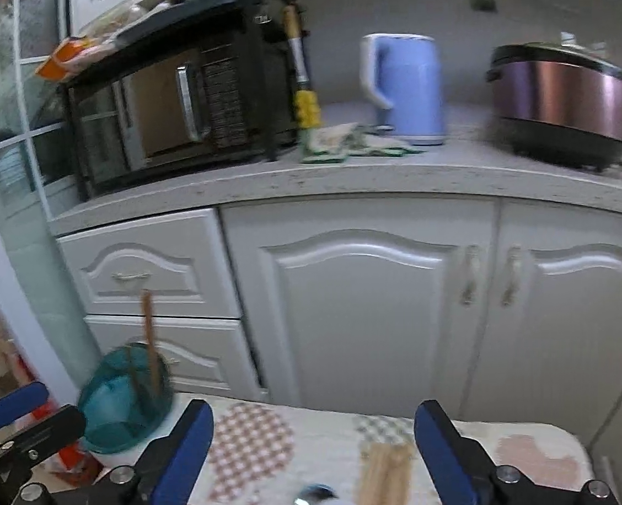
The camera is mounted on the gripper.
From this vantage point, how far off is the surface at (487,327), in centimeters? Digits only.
53.6
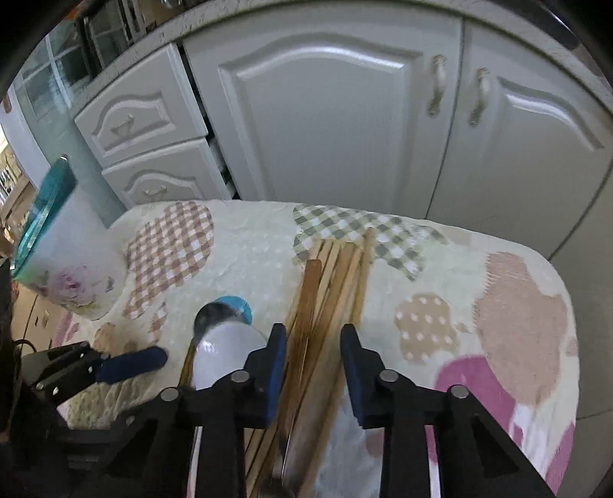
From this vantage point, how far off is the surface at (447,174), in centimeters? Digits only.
36.0
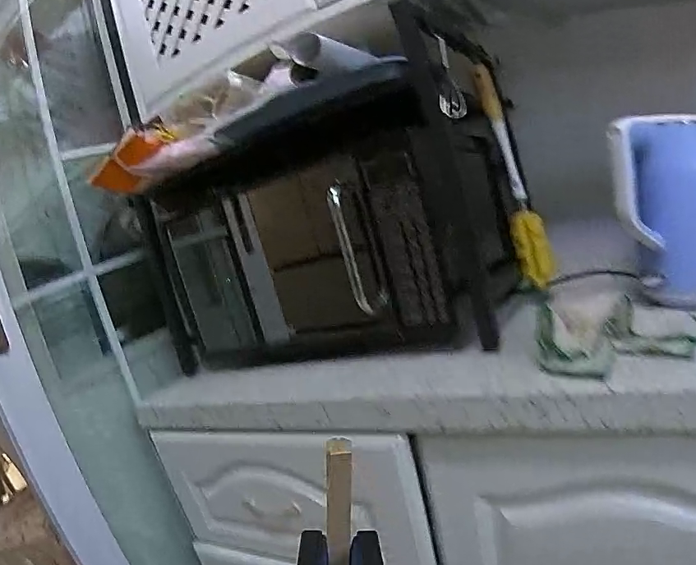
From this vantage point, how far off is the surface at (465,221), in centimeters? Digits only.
53.7
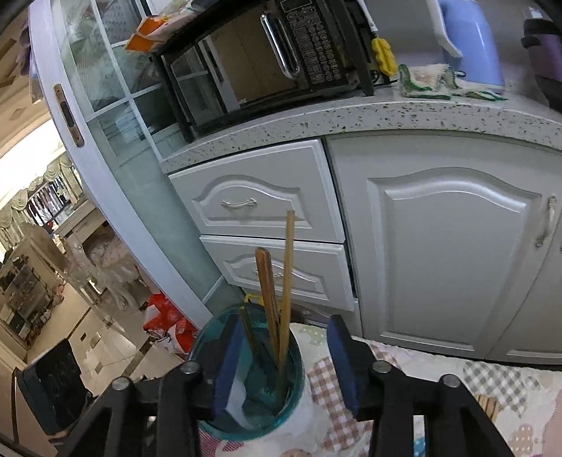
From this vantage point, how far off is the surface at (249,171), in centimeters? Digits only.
47.5
